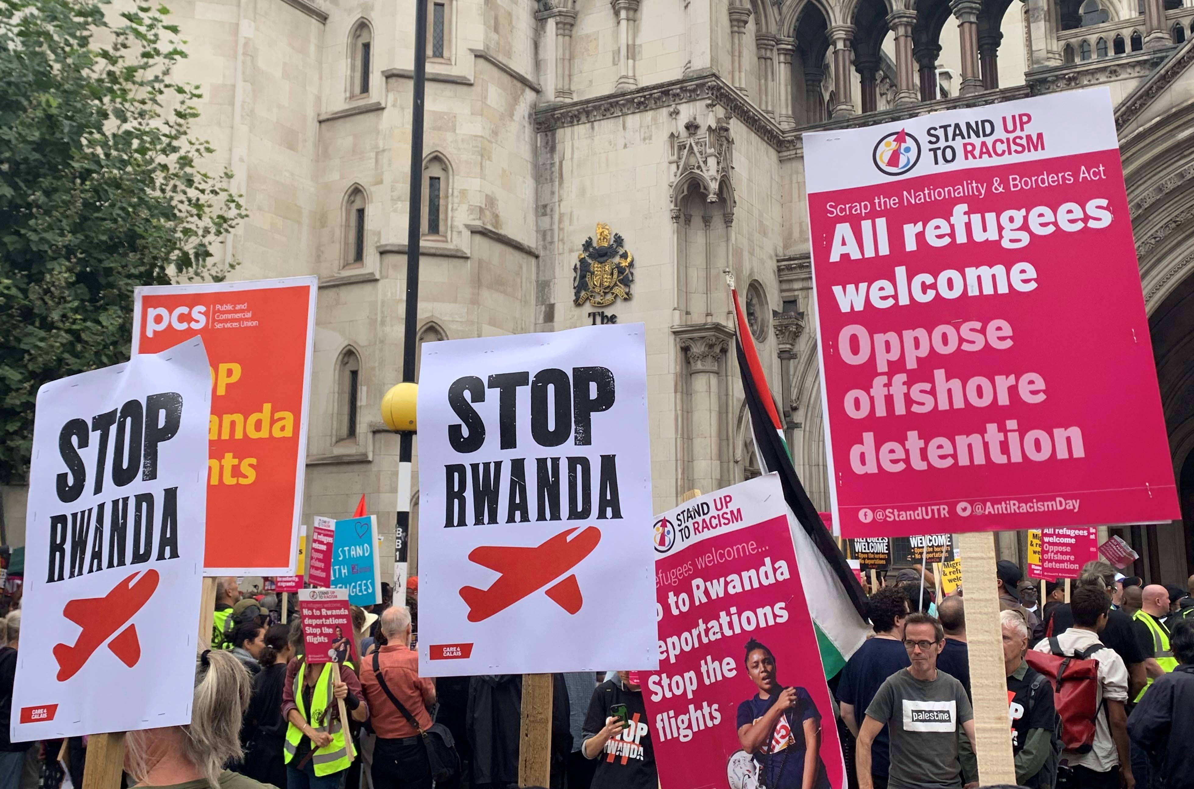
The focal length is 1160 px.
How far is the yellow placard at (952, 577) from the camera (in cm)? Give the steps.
Endpoints: (949, 561), (952, 593)
Real size: about 34.1 cm
Size in the image = sqrt((952 - 949)^2 + (593 - 561)^2) = 32 px
Distance = focal length * real size / size in the image = 1160 * 34.1 / 32 = 1236.1 cm
